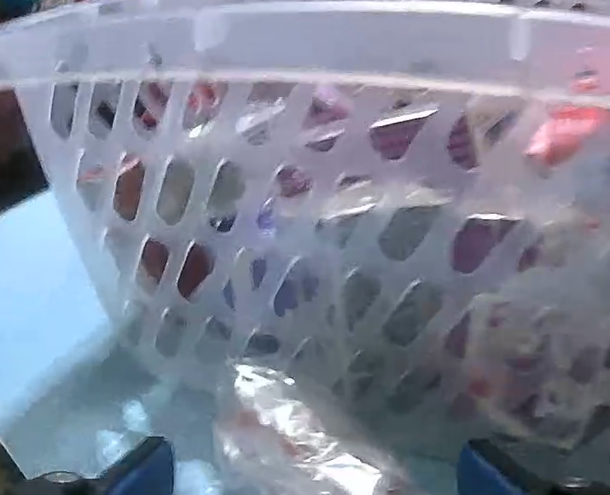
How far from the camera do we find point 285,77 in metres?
0.123

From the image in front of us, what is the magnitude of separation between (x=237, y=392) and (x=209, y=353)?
6.1 cm

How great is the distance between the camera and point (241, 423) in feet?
0.438

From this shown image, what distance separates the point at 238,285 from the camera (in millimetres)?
179

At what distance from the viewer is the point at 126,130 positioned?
164mm

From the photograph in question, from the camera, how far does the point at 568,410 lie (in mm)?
151

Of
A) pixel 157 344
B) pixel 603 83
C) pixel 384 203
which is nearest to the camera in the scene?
pixel 603 83

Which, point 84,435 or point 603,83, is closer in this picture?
point 603,83

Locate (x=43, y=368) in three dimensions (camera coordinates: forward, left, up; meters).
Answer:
(0.235, 0.104, -0.047)

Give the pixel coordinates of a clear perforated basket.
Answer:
(411, 207)

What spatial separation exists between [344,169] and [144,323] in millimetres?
104

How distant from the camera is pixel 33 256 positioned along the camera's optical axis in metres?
0.326

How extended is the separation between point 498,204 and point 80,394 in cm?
16.5

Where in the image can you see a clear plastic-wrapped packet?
[314, 474]

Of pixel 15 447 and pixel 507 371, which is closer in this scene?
pixel 507 371

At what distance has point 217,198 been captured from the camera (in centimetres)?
16.4

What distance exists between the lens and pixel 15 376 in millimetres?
231

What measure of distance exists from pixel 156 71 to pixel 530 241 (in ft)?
0.294

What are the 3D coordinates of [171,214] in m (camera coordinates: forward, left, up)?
(0.175, 0.037, 0.010)
